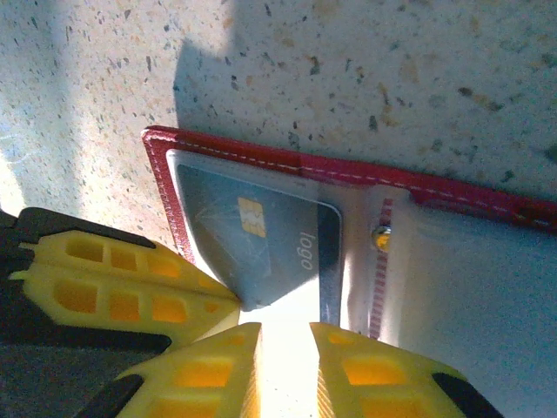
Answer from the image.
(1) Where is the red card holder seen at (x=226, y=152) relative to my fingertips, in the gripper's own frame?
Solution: Left: 16mm, then up: 46mm, then forward: 20mm.
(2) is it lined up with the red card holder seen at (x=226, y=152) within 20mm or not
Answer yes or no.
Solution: No.
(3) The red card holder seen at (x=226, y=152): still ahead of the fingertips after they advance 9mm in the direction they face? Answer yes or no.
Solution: Yes.
